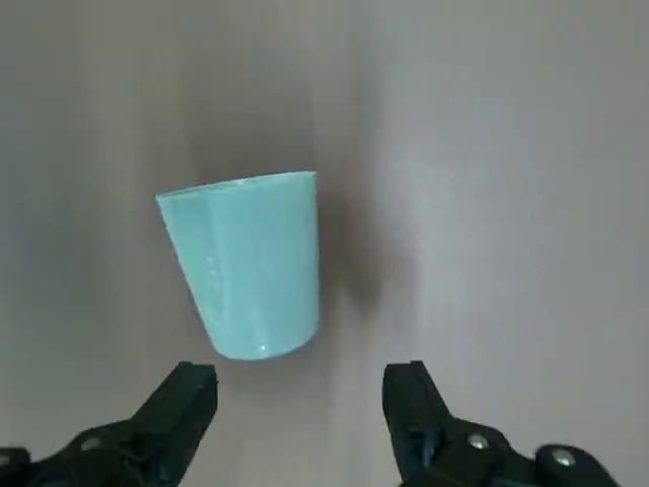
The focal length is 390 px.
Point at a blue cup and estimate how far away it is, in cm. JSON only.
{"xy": [244, 233], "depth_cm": 16.5}
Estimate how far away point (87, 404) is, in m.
0.25
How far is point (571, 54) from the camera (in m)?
0.21
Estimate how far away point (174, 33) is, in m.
0.22
